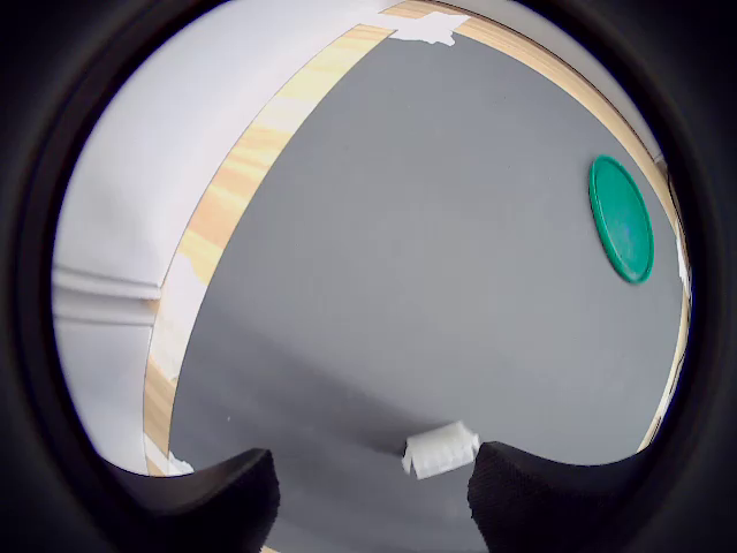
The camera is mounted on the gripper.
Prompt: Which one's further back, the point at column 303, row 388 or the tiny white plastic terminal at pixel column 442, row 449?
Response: The point at column 303, row 388.

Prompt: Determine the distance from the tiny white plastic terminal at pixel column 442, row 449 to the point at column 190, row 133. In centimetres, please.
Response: 17.1 cm.

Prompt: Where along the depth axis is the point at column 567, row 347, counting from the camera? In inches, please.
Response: 4.9 in.

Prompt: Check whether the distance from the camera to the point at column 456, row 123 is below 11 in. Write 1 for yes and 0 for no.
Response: 1

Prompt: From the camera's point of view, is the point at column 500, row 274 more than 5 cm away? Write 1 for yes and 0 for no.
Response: 1

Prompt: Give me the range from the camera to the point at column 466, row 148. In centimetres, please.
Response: 13.7 cm.

